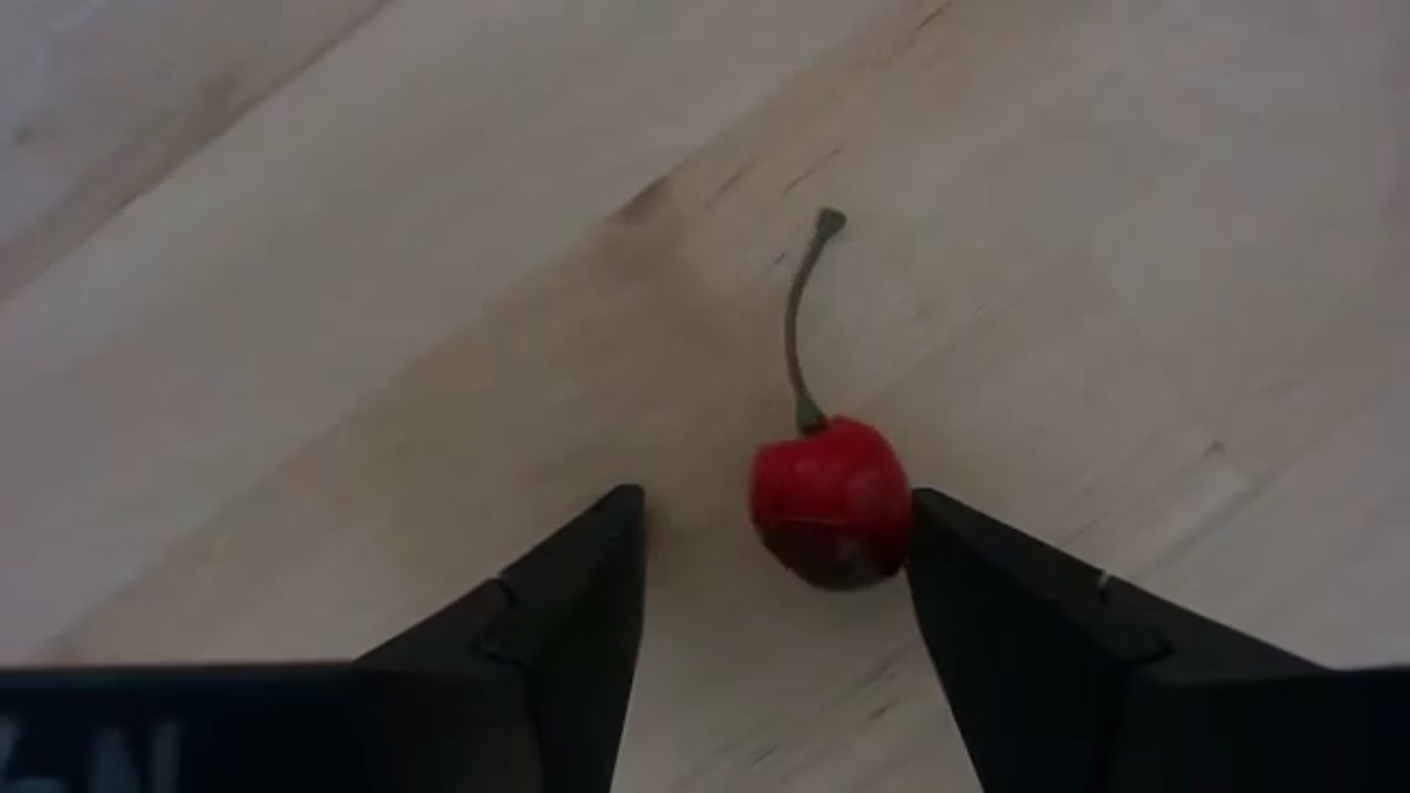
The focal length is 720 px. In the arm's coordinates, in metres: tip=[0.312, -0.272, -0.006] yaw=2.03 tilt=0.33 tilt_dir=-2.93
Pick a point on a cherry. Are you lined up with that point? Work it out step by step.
Cherry: pixel (831, 505)
Where the gripper would land: (776, 527)
Error right in the image ≈ 0.007 m
Error up in the image ≈ 0.005 m
Image right, in the arm's axes = (cos(yaw), sin(yaw)) = (cos(2.03), sin(2.03)) = (-0.443, 0.896)
Image up, in the arm's axes = (-sin(yaw), cos(yaw)) = (-0.896, -0.443)
Move = error right × image right + error up × image up = 0.007 × (-0.443, 0.896) + 0.005 × (-0.896, -0.443) = (-0.008, 0.004) m
Target = tip + move = (0.312, -0.272) + (-0.008, 0.004) = (0.304, -0.268) m
Distance to move = √((-0.008)² + 0.004²) = 0.009 m
Lined up (within 0.02 m)? 0.009 < 0.02, so yes
